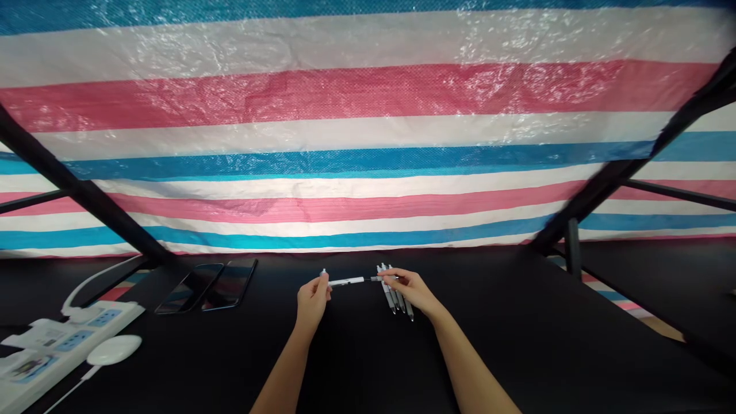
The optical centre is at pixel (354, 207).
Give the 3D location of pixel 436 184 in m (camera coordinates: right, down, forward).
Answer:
(0.162, -0.061, 0.356)

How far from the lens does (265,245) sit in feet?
1.57

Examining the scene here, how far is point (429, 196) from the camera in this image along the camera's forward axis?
37.8 centimetres

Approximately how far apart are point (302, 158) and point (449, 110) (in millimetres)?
242

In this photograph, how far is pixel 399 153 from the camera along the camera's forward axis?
30.2 centimetres

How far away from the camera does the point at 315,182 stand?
35.6 centimetres

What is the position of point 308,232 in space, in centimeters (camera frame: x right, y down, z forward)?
(-10.7, 7.9, 43.2)

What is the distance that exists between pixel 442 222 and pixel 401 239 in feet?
0.37

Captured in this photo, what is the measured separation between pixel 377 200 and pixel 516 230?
0.45 metres

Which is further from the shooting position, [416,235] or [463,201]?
[416,235]

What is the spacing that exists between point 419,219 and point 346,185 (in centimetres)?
20.2

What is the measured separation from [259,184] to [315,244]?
238mm

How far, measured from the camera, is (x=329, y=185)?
0.36 metres

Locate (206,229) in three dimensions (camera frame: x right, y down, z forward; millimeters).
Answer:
(-354, 69, 438)

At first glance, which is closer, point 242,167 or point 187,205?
point 242,167

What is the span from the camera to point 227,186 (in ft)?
1.23

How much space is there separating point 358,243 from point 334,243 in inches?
2.50

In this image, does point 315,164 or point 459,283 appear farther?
point 459,283

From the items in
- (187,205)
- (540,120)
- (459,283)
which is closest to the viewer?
(540,120)

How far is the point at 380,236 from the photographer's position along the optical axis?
1.515 ft

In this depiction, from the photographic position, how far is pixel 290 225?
41.3cm

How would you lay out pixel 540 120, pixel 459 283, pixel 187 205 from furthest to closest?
pixel 459 283 → pixel 187 205 → pixel 540 120

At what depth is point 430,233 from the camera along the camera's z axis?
45.8 cm
